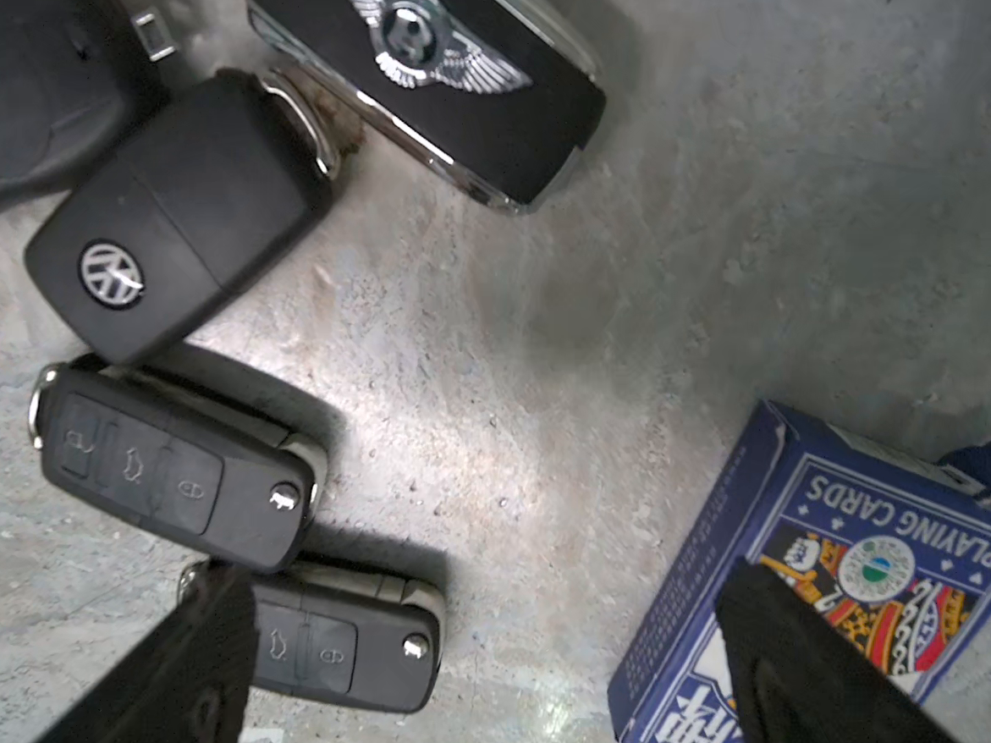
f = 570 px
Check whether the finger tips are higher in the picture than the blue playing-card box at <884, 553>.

no

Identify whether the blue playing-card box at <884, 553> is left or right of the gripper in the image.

right

